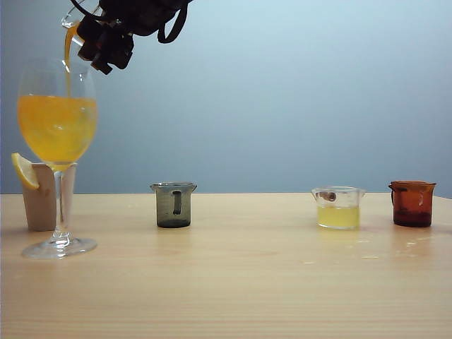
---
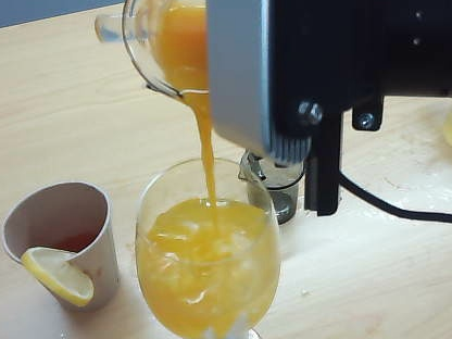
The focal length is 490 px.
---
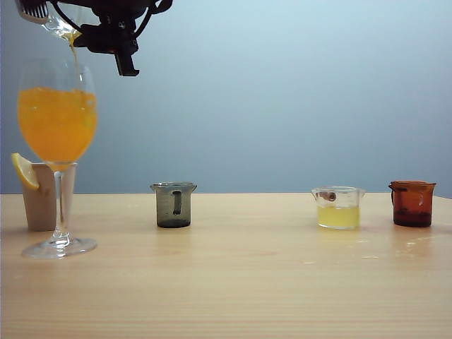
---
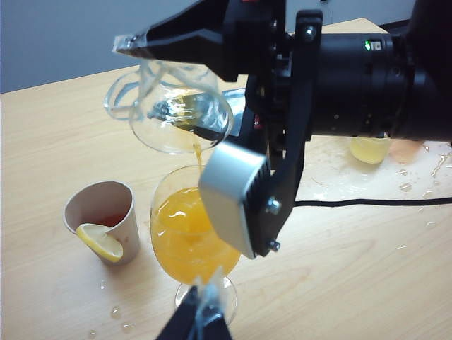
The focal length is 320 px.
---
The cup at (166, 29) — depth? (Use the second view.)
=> Around 212 mm
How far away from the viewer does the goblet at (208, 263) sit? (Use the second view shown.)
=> Around 228 mm
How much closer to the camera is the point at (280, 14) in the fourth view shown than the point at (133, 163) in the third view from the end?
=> 372 mm
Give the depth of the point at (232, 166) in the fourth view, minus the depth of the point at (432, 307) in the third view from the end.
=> -285 mm
